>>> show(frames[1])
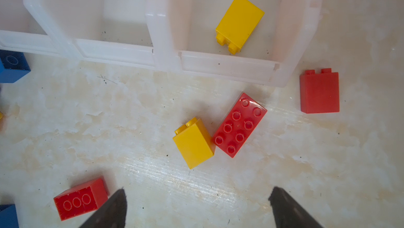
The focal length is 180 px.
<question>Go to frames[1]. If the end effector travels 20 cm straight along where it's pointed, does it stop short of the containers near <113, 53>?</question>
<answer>Nope.</answer>
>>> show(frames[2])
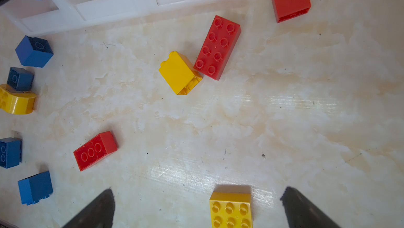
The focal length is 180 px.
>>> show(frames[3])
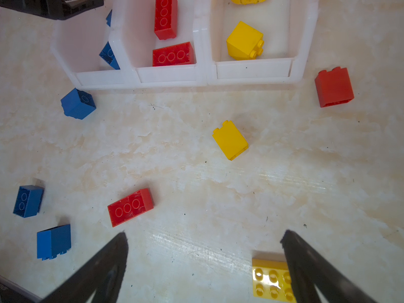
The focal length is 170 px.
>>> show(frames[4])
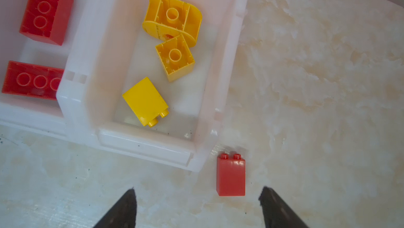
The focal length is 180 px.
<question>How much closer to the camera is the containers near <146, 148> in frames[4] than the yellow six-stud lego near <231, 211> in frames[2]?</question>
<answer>3.0 cm.</answer>
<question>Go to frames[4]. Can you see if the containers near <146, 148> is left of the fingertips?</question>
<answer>Yep.</answer>
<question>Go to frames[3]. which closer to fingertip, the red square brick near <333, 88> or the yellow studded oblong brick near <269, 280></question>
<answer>The yellow studded oblong brick.</answer>
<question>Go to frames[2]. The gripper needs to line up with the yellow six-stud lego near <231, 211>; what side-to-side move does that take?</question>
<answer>Right by 4.0 cm.</answer>
